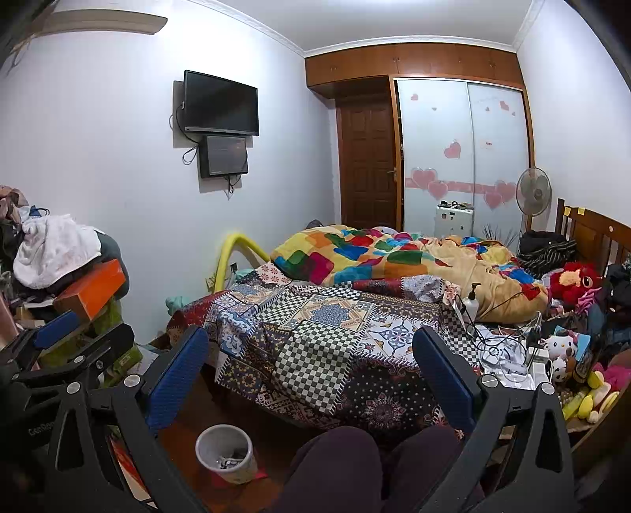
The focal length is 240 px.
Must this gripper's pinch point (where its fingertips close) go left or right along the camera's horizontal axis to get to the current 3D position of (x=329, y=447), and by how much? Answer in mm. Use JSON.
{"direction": "right", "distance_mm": 34}

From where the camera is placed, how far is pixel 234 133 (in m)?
1.49

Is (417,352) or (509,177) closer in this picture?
(417,352)

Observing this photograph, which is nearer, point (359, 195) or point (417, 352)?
point (417, 352)

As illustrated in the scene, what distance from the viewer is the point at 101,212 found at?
87.3cm

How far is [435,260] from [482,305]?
30.9cm

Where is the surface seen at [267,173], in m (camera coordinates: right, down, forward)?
(-0.354, -0.773, 2.023)

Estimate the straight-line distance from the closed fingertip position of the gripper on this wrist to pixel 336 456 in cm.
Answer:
32.1

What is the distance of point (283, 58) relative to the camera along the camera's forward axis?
1884 millimetres

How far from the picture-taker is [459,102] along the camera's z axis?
1.71 m

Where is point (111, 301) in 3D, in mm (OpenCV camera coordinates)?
(-682, 141, 632)

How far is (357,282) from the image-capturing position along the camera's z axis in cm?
98.6

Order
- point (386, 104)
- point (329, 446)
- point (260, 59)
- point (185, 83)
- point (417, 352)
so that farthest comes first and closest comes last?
point (386, 104), point (260, 59), point (185, 83), point (329, 446), point (417, 352)

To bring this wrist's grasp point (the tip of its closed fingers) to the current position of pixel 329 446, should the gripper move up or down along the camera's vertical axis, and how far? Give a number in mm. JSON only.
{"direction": "down", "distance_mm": 272}

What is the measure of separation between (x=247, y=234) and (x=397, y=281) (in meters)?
1.33

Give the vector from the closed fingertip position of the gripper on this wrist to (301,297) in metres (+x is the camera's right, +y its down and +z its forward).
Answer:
(-0.025, 0.100, 0.767)

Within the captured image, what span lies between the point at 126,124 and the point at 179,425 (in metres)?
1.50

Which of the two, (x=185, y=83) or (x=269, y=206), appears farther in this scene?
(x=269, y=206)

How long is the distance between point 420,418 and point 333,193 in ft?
10.44

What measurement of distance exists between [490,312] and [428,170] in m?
1.89

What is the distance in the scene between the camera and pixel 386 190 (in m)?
2.97

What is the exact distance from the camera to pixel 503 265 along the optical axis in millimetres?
1036

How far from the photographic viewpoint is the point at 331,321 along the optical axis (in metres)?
0.72

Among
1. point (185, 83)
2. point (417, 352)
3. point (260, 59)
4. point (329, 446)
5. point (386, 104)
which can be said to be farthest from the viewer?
point (386, 104)

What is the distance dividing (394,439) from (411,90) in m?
2.77

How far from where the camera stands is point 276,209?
220.6cm

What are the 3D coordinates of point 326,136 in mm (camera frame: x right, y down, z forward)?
(241, -1661, 2949)
